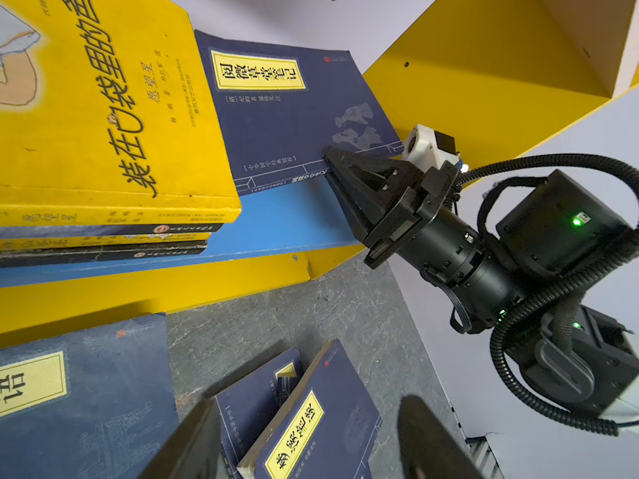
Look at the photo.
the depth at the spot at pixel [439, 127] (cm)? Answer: 38.6 cm
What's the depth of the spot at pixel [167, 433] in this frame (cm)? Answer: 27.8 cm
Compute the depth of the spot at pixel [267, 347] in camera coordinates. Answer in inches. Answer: 16.1 in
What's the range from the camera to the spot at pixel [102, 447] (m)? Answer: 0.240 m
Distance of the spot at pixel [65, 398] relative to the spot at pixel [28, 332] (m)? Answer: 0.056 m
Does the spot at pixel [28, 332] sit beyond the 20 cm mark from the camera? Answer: yes
